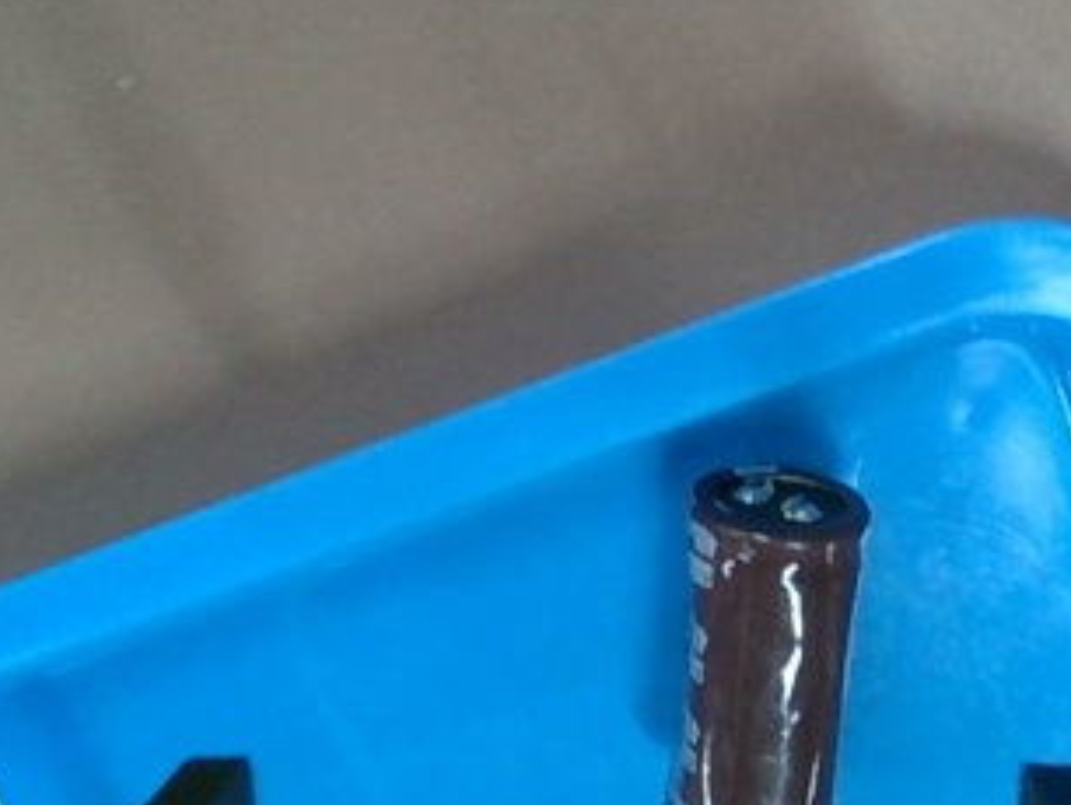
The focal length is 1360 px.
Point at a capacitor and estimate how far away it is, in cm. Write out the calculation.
Position in the image: (768, 666)
Opposite edges: (690, 664), (843, 675)
Apparent size = √((843 − 690)² + (675 − 664)²) = 153 px
Real size ≈ 2.4 cm
Depth = focal length × real size ÷ apparent size = 1360 × 2.4 ÷ 153 = 21.3 cm
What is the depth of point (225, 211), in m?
0.229
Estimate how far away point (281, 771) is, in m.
0.254
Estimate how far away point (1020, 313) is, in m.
0.195
